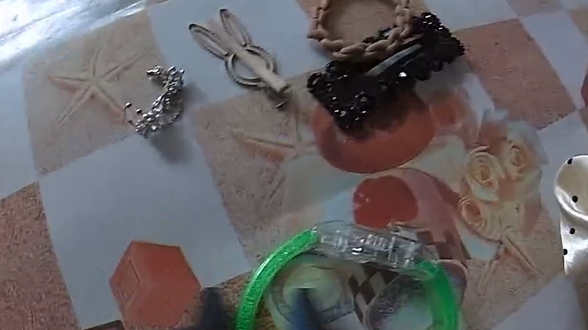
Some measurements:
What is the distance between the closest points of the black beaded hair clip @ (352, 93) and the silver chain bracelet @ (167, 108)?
5 centimeters.

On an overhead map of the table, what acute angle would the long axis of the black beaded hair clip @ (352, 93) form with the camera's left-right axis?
38°.

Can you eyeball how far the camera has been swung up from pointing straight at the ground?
21°.

